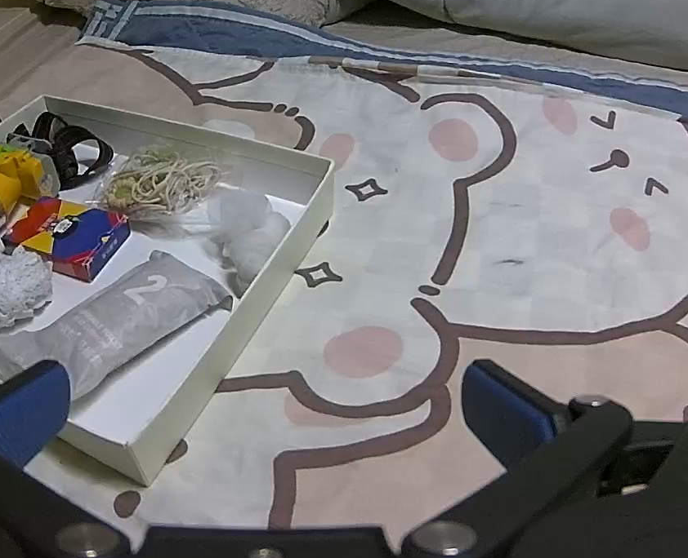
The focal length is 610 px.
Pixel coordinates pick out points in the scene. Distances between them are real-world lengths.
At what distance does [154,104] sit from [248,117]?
0.350 ft

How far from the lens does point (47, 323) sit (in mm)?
396

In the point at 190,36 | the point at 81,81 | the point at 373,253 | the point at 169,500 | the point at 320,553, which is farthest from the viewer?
the point at 190,36

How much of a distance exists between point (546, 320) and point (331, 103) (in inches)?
11.80

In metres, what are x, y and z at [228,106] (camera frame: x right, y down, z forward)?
(-0.113, -0.170, 0.577)

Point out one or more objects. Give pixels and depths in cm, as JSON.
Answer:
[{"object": "white shallow tray", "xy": [299, 236], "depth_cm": 42.1}]

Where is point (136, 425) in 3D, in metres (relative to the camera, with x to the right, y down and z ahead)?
(-0.123, 0.091, 0.346)

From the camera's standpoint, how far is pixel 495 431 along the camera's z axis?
0.374ft

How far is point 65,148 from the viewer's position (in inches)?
19.02

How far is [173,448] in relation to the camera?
13.15 inches

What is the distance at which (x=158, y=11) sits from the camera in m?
0.664

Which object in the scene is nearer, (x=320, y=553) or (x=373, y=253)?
(x=320, y=553)

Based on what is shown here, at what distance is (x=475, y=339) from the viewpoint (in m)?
0.382

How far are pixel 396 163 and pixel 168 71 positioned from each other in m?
0.287

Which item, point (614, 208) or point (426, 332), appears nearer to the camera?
point (426, 332)

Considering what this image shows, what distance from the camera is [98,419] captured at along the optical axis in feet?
1.138

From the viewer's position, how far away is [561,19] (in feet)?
2.090

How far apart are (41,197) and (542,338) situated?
403 mm
